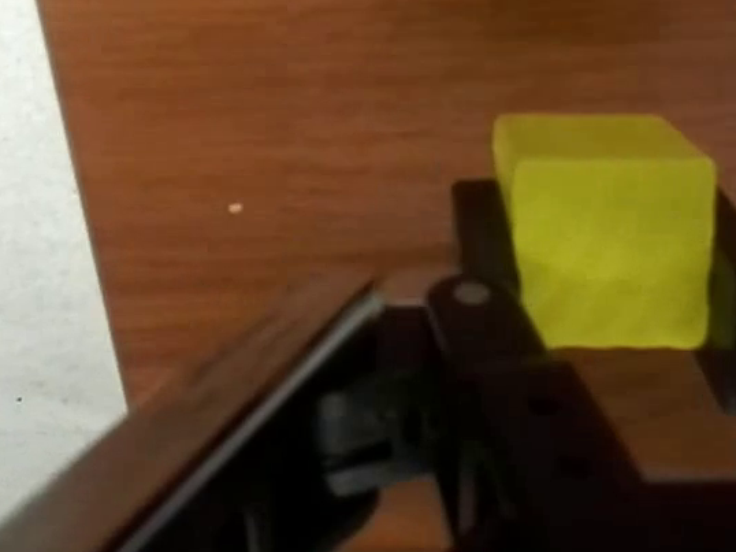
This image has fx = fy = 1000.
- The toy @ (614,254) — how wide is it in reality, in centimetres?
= 2.9
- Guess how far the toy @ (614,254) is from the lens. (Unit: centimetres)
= 14.3
